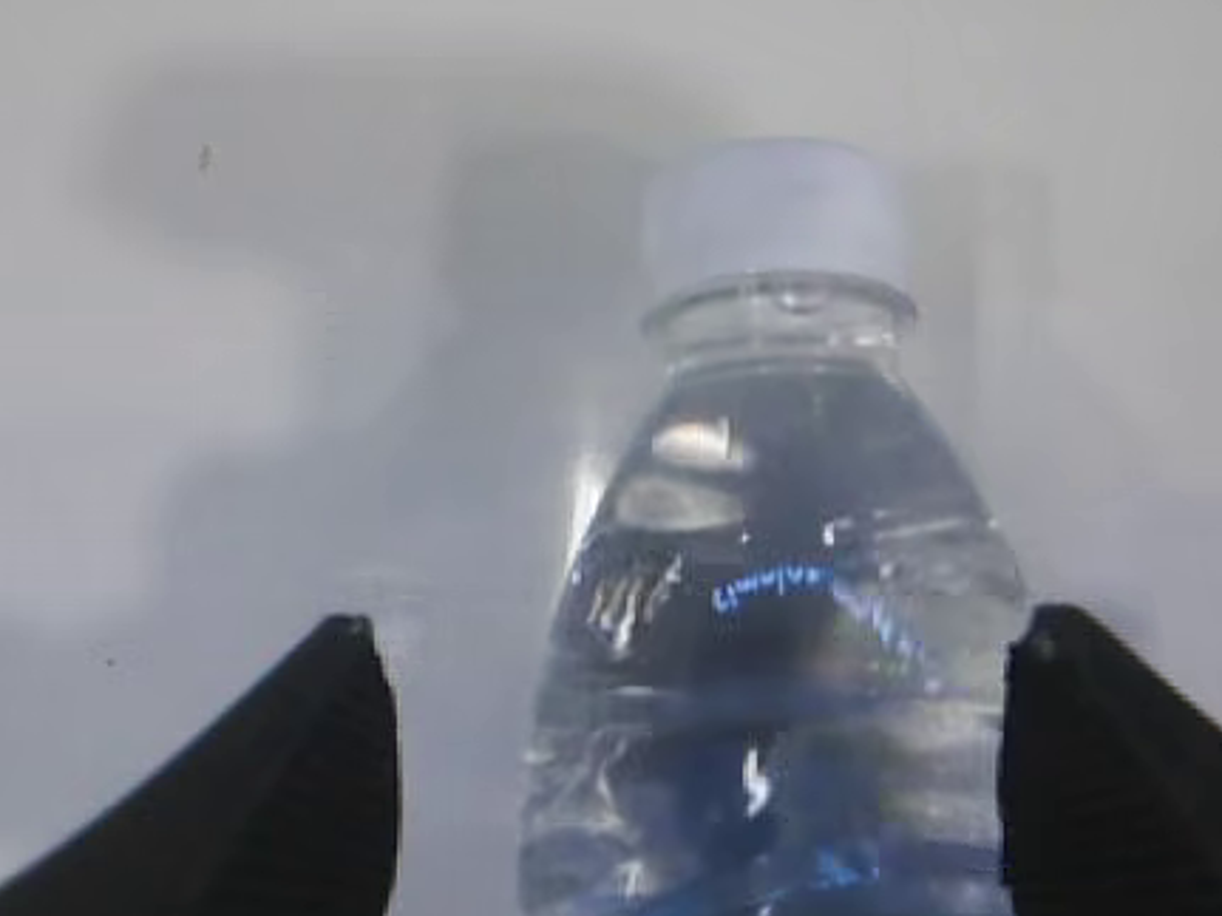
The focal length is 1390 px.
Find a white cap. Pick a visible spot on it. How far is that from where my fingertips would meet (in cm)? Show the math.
Where the fingertips would meet: at (690, 652), depth ≈ 12.1 cm
White cap: at (851, 231), depth ≈ 19.8 cm
Ahead = object depth - fingertip depth = 19.8 - 12.1 = 7.7 cm
Right of the fingertips ≈ 2.2 cm
Down from the fingertips ≈ -4.4 cm
Total distance = √(ahead² + right² + down²) = √(7.7² + 2.2² + (-4.4)²) = 9.1 cm
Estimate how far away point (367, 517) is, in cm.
18.8
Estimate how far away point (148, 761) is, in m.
0.179
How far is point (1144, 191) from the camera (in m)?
0.203
